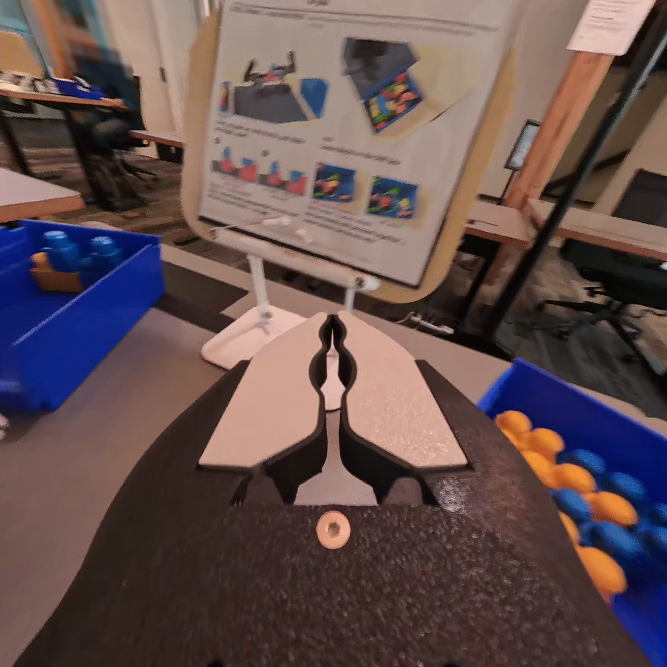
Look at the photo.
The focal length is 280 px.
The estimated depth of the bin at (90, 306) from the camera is 333 millimetres.
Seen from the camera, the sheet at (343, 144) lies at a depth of 277 millimetres.
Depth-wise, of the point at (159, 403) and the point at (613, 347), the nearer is the point at (159, 403).
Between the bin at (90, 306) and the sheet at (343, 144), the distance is 341 millimetres.
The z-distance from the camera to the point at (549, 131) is 1835 millimetres.
